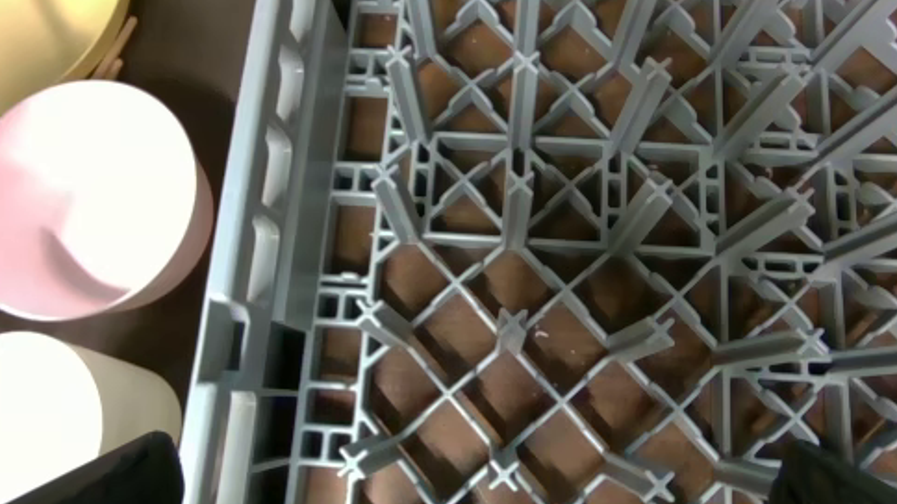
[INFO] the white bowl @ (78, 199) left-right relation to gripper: Left
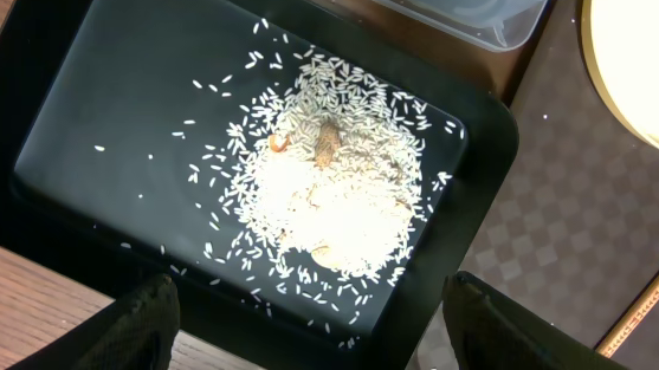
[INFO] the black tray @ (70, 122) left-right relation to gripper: Left
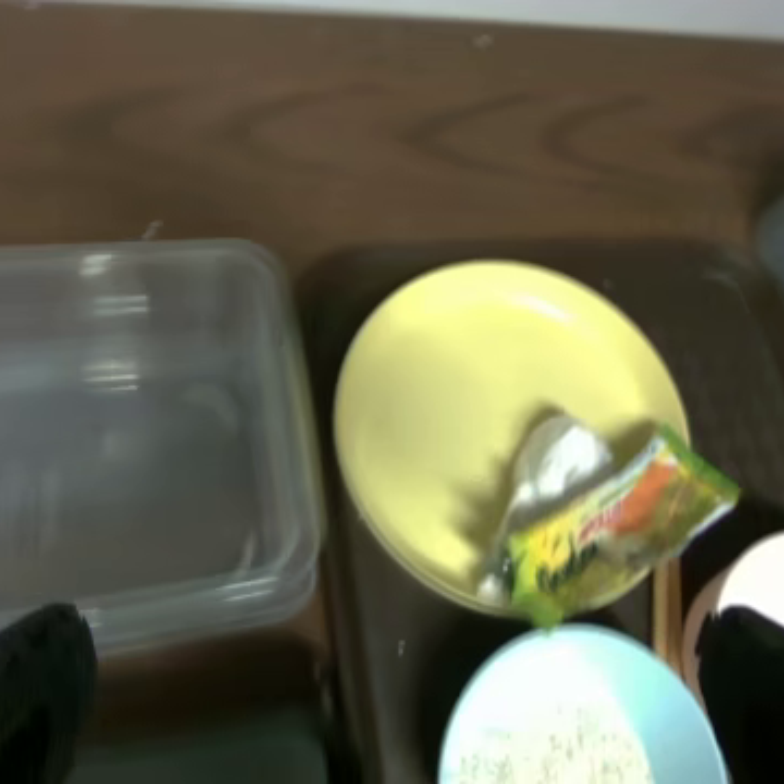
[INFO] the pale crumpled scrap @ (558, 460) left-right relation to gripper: Right
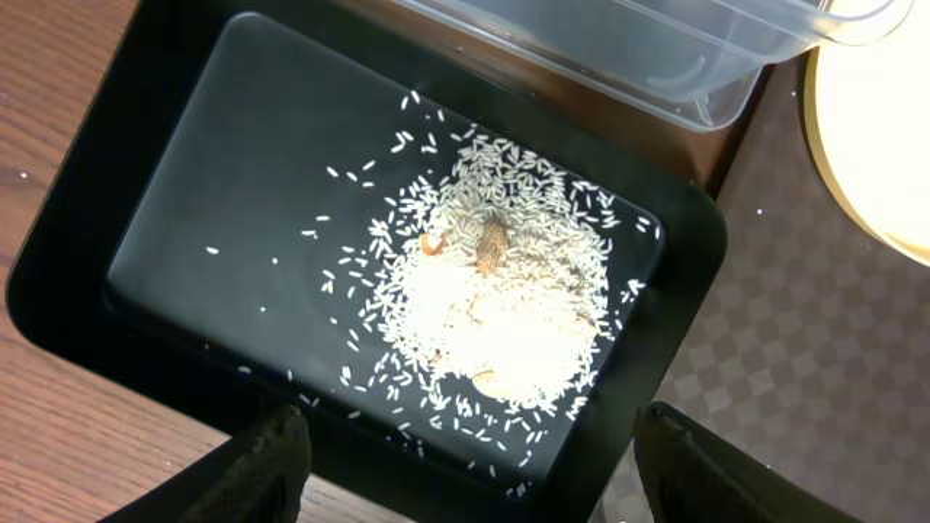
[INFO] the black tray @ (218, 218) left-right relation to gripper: Left
